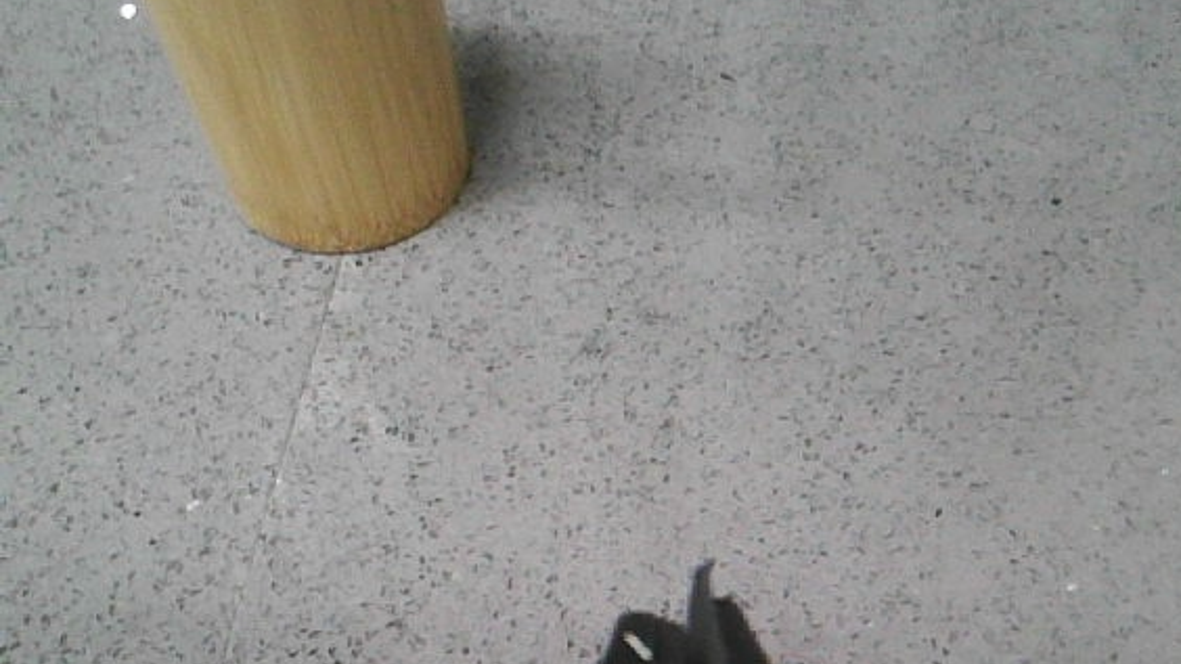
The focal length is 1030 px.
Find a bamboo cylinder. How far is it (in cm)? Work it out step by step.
Location: (304, 32)
Edge pixels: (189, 97), (451, 51)
Size in the image = √((451 - 189)² + (97 - 51)²) = 266 px
Physical size ≈ 7.5 cm
Depth = focal length × physical size / size in the image = 1030 × 7.5 / 266 = 29.0 cm
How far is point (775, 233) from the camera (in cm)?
34.5
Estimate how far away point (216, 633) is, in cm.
26.7
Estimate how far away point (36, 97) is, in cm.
37.4
